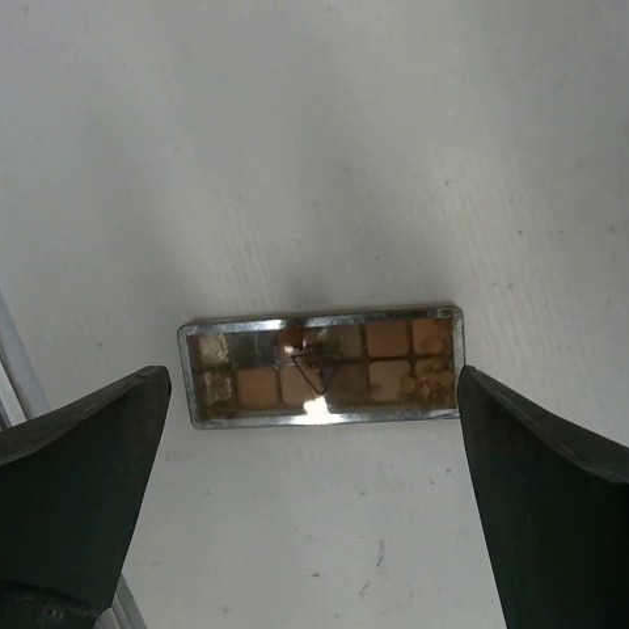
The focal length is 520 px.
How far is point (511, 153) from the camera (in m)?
0.212
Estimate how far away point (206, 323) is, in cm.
24.1
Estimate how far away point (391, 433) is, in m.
0.245
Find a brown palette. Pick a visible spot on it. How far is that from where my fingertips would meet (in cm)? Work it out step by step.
Where the fingertips would meet: at (311, 379), depth: about 14.9 cm
Brown palette: at (372, 347), depth: about 23.2 cm
Ahead = object depth - fingertip depth = 23.2 - 14.9 = 8.3 cm
Right of the fingertips: about 2.4 cm
Down from the fingertips: about -0.5 cm
Total distance = sqrt(ahead^2 + right^2 + down^2) = sqrt(8.3^2 + 2.4^2 + (-0.5)^2) = 8.7 cm
